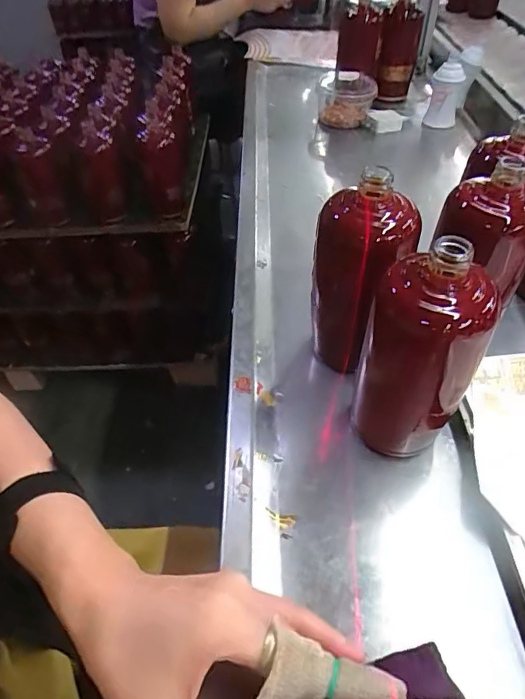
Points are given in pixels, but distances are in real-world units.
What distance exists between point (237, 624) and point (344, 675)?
2.09 inches

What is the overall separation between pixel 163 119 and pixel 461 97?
0.59 m

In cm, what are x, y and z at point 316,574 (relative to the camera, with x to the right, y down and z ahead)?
(3.9, 16.3, 35.2)

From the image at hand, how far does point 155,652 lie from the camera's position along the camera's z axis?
0.759ft

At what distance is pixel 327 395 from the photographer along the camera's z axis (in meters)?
0.46

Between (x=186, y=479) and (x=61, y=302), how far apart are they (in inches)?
21.27

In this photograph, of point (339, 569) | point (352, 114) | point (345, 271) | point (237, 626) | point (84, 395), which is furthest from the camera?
point (84, 395)

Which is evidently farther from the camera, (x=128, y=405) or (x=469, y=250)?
(x=128, y=405)

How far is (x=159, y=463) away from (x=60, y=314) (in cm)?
45.3

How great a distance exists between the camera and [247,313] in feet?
1.72

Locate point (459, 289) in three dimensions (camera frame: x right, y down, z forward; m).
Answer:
(0.125, -0.038, 0.304)

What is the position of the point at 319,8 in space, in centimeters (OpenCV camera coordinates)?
(18.2, -108.8, 150.8)

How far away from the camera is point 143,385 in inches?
50.79

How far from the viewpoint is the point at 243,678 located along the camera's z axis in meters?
0.24

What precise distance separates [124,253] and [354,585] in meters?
0.92

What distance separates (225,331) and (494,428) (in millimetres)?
881

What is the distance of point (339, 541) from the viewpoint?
0.37 metres

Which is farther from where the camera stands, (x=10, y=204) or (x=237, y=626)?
(x=10, y=204)

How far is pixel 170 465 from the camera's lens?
1.25 m

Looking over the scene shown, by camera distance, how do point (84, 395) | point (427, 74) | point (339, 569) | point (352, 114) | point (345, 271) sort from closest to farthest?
point (339, 569) → point (345, 271) → point (352, 114) → point (427, 74) → point (84, 395)

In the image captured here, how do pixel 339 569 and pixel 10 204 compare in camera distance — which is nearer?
pixel 339 569

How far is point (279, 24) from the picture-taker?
53.01 inches

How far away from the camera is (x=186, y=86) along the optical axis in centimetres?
109.0
